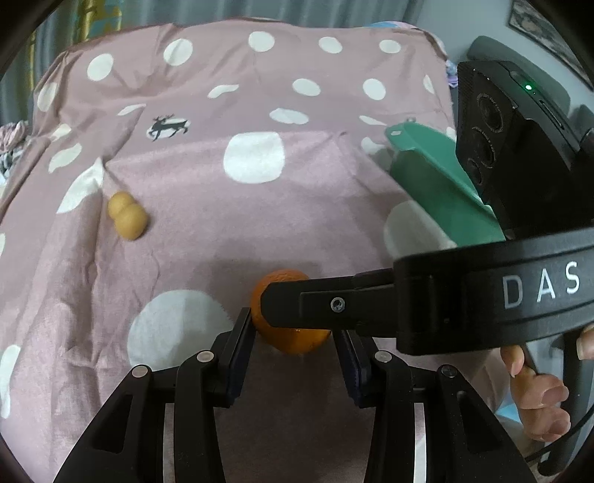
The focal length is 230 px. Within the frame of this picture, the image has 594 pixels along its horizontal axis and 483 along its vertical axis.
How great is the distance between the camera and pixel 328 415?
102 millimetres

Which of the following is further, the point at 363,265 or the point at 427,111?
the point at 427,111

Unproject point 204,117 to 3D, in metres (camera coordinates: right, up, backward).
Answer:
(-0.141, 0.213, -0.291)

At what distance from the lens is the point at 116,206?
0.462 ft

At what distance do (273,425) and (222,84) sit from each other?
55.7cm

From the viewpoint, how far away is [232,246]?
16.3 centimetres

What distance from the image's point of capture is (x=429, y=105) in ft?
1.574

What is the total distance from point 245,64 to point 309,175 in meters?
0.412

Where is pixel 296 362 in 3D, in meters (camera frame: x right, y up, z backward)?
(0.001, -0.062, -0.120)

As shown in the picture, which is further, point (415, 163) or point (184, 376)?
point (415, 163)

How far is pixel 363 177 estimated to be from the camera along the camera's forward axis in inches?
8.68

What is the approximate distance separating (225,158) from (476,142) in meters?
0.214

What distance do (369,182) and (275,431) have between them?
0.725 feet

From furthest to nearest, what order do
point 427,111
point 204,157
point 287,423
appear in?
point 427,111 > point 204,157 > point 287,423

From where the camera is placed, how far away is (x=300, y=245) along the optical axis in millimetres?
175

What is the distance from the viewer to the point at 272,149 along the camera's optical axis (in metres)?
0.229

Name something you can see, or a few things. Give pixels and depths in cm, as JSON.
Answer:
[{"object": "green bowl", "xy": [438, 186], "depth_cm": 16.5}, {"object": "pink dotted cloth", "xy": [260, 208], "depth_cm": 19.3}, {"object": "orange", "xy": [291, 336], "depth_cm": 9.9}]

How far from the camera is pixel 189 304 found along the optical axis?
12.9 cm
